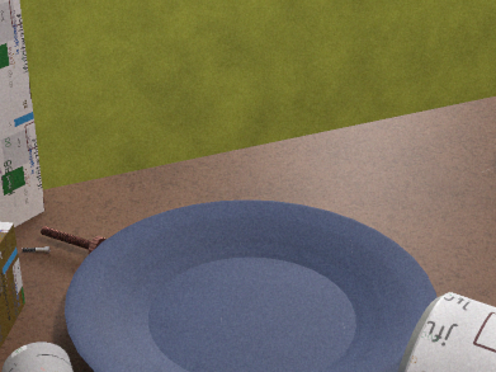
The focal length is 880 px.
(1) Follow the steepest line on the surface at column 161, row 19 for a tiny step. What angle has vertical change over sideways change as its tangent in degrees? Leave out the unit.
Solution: 90
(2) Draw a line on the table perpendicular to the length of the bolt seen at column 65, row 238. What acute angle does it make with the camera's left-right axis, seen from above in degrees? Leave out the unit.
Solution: 63
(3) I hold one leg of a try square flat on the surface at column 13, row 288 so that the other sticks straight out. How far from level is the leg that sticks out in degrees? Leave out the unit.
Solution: 0
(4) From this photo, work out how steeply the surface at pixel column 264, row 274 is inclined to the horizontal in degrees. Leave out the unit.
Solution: 0
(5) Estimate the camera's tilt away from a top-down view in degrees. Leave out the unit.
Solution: 61
